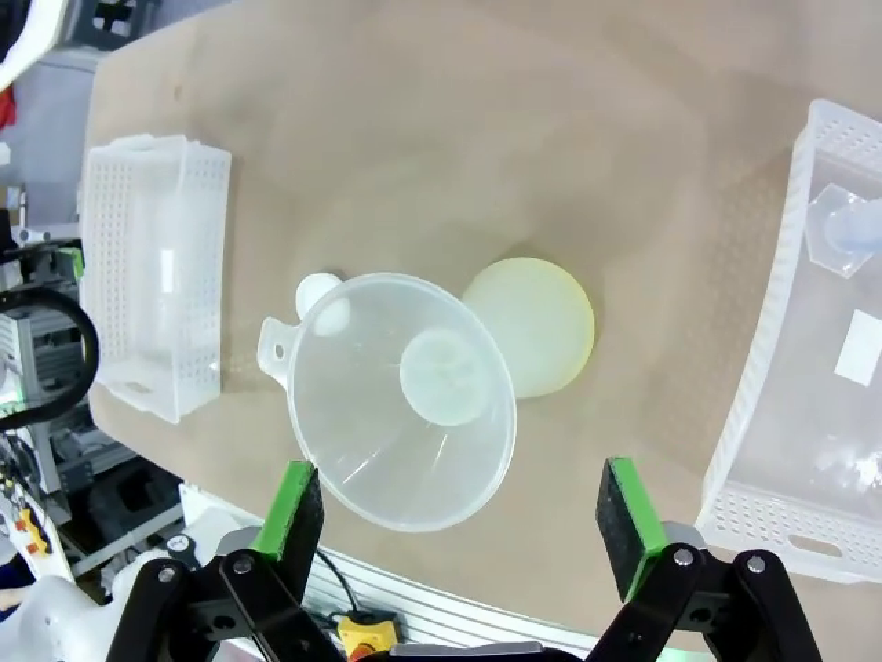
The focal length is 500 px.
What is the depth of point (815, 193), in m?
0.274
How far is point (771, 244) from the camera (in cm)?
29.6
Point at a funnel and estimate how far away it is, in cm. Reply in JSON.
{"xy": [393, 375], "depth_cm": 23.0}
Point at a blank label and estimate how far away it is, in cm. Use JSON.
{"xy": [862, 348], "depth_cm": 27.6}
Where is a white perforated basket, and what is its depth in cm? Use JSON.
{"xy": [155, 192], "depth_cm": 51.8}
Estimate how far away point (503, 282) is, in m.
0.366
